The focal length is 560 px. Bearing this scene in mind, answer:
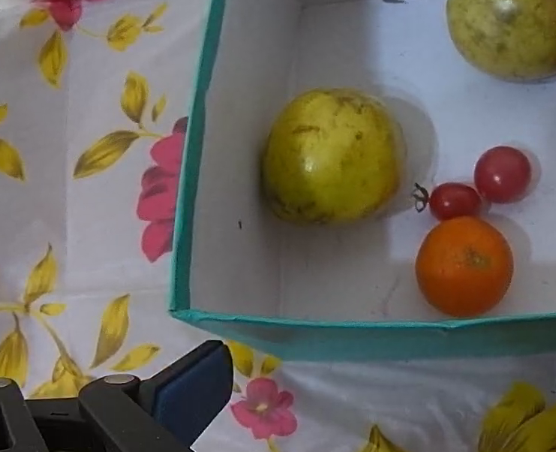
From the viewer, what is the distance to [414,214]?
0.261 m

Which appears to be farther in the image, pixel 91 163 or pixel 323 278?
pixel 91 163

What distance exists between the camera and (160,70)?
0.339m

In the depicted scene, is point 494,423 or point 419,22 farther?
point 419,22

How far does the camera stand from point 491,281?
0.212 metres

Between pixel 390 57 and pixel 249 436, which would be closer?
pixel 249 436

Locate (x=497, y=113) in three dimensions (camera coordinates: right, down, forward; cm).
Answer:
(11.1, -5.8, 26.5)

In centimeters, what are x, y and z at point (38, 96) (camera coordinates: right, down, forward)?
(-16.3, -8.3, 34.3)

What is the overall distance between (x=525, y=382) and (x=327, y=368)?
89 mm

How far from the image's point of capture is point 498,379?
22.6 cm

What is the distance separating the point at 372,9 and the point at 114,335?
0.760ft

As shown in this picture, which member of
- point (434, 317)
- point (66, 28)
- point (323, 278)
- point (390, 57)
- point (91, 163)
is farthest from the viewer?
point (66, 28)

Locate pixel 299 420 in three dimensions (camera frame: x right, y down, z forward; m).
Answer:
(0.007, 0.087, 0.242)

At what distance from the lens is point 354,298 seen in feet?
0.844

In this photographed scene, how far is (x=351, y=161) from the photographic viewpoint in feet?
0.724

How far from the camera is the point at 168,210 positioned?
0.302 metres

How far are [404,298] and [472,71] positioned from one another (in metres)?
0.127

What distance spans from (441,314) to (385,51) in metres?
0.148

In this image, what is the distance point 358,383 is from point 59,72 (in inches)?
10.94

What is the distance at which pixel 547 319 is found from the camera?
5.26 inches

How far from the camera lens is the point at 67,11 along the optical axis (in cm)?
36.3

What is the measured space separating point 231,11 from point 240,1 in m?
0.013

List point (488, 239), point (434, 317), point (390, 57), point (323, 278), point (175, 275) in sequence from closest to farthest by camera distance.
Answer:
1. point (175, 275)
2. point (488, 239)
3. point (434, 317)
4. point (323, 278)
5. point (390, 57)
